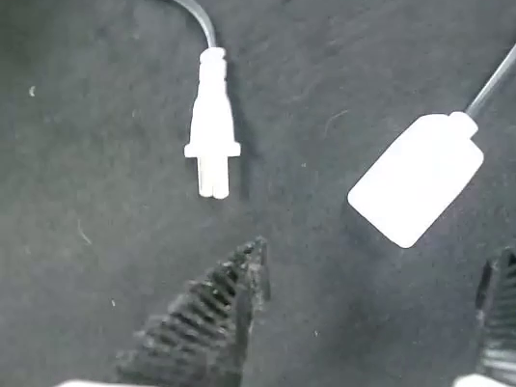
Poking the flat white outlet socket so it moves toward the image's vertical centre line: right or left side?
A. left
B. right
B

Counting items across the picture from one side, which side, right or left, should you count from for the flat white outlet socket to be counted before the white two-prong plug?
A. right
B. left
A

